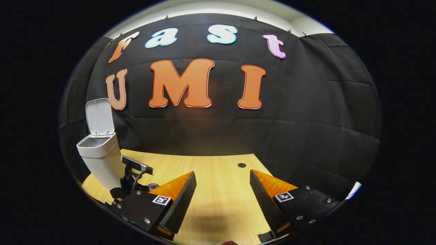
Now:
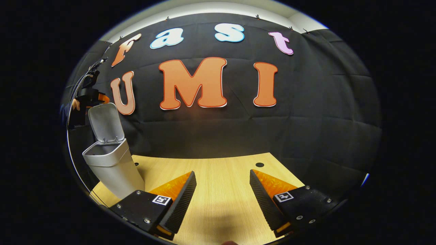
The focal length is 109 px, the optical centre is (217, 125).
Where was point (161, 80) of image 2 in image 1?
[151, 79]
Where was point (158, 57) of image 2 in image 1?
[151, 56]
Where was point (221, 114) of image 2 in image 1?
[205, 114]
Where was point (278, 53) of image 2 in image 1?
[269, 56]
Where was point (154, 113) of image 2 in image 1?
[143, 110]
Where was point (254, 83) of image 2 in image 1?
[241, 85]
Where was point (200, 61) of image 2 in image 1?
[189, 62]
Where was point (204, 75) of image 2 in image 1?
[192, 76]
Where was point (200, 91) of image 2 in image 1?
[186, 91]
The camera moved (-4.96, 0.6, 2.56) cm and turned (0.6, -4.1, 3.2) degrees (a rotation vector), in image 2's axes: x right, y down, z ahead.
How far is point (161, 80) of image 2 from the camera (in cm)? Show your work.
In image 1: (151, 79)
Lens distortion: too large to triangulate
Estimated depth ≈ 50.6 cm
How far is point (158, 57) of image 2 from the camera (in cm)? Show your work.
In image 1: (151, 56)
Lens distortion: too large to triangulate
Estimated depth ≈ 45.5 cm
